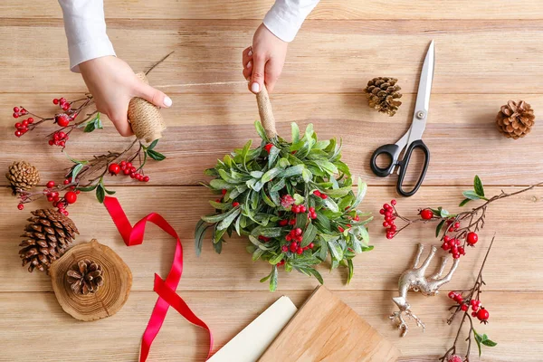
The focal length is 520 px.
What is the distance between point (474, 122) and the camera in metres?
1.17

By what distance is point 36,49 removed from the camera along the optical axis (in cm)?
115

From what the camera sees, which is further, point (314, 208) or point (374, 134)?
point (374, 134)

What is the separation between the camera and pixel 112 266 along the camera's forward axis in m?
1.11

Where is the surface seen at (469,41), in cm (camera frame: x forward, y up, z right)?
(118, 32, 45)

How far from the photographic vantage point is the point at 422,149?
1.15 meters

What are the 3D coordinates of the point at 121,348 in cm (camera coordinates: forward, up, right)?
(110, -36, -32)

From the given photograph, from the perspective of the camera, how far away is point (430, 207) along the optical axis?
3.77 ft

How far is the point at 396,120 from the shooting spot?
1157 millimetres

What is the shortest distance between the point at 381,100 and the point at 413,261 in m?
0.36

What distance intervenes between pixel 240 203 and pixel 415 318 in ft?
1.47

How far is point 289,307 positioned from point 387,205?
0.30 m

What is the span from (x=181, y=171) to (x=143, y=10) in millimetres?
372

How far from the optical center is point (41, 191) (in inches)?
44.3

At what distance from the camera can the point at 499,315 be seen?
1129 mm

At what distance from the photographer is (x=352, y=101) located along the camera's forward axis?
1.16 m

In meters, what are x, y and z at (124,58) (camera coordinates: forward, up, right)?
(1.15, 0.27, -0.33)

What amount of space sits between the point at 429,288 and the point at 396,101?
0.40 m

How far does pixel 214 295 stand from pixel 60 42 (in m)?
0.65

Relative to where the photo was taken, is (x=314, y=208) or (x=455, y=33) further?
(x=455, y=33)
